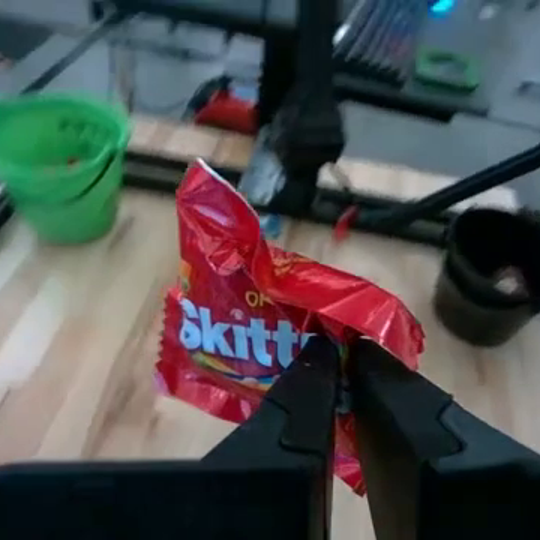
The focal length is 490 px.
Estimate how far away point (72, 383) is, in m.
0.49
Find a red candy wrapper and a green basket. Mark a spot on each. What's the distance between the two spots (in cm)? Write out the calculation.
Red candy wrapper: at (257, 297), depth: about 11.1 cm
Green basket: at (47, 140), depth: about 61.9 cm
Gap in the image plane: about 36.1 cm
Depth gap = 61.9 - 11.1 = 50.8 cm
Straight-line distance = sqrt(gap in the image plane^2 + depth gap^2) = sqrt(36.1^2 + 50.8^2) = 62.3 cm
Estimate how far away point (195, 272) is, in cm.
11.7
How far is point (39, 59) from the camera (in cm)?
255.1
